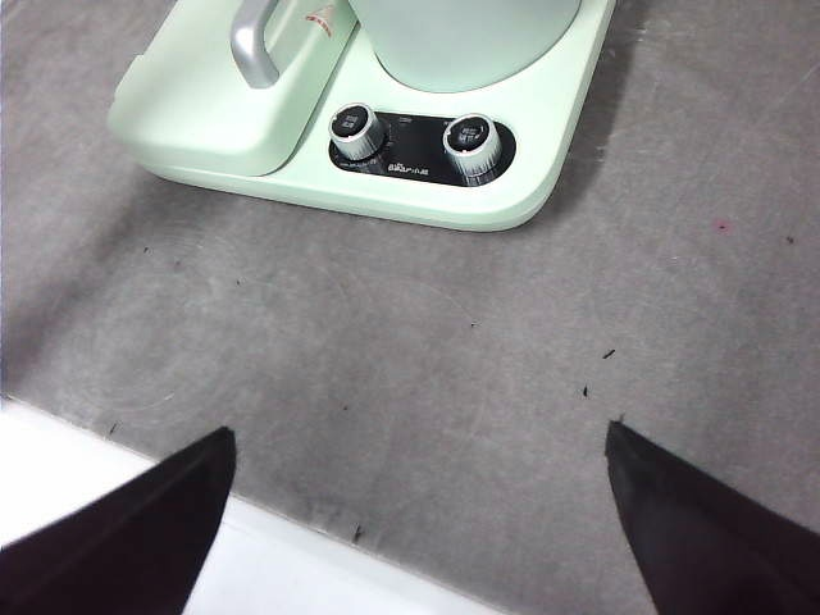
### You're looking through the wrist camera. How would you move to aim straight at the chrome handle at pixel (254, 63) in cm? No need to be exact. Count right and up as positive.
-11, 8

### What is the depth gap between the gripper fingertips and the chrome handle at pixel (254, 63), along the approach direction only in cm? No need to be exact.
32

